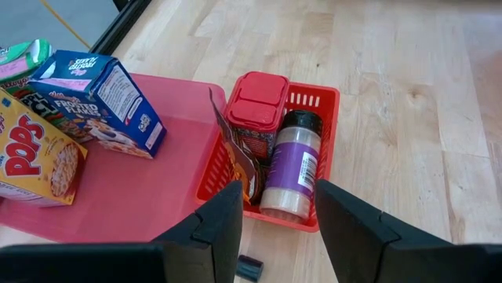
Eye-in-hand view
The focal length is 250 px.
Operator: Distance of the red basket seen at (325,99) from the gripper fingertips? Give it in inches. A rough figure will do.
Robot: about 8 inches
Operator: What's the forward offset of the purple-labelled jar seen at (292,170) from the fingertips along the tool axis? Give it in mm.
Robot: about 119 millimetres
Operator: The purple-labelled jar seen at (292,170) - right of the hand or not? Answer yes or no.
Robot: yes
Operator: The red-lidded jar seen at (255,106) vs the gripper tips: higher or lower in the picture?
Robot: higher
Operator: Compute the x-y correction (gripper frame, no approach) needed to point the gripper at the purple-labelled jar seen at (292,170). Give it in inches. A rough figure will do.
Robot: 1 inch to the right, 2 inches down
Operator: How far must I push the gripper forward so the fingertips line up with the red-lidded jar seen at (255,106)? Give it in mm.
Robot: about 133 millimetres
